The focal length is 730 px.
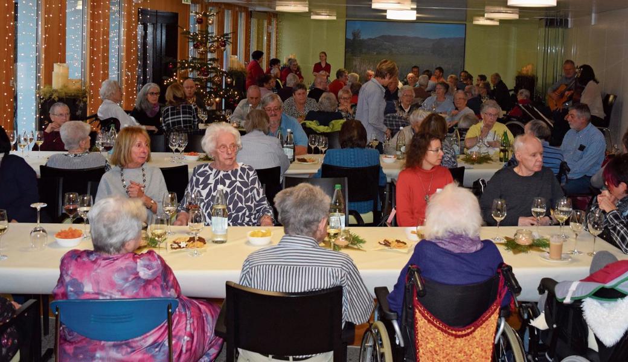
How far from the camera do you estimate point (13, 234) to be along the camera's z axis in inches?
153

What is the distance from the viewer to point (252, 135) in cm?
607

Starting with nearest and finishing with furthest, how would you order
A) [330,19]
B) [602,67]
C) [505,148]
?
[505,148]
[602,67]
[330,19]

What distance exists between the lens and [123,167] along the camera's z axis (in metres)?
4.64

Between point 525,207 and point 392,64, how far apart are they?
413cm

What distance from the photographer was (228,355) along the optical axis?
9.32 ft

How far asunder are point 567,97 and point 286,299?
12.9m

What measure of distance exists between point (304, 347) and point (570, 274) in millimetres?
1467

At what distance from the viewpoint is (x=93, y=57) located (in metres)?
11.4

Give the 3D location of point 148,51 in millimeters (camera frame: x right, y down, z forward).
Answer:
(-3079, -2406, 13609)

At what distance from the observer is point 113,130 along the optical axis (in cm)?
712

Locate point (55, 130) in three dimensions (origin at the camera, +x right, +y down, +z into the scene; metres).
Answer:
(-2.55, -0.50, 7.23)

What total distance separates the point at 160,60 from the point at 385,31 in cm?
1116

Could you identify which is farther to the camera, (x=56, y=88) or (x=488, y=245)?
(x=56, y=88)

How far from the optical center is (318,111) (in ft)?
30.0

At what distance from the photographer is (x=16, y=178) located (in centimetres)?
464

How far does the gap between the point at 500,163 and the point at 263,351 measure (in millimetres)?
4775

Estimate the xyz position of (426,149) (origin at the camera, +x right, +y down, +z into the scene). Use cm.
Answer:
(74, -20, 481)

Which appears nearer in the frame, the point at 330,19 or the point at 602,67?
the point at 602,67

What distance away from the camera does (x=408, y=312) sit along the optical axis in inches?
115

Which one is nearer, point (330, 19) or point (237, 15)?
point (237, 15)

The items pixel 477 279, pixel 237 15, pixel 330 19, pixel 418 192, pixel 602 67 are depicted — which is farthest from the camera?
pixel 330 19

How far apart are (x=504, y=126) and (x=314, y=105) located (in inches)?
123
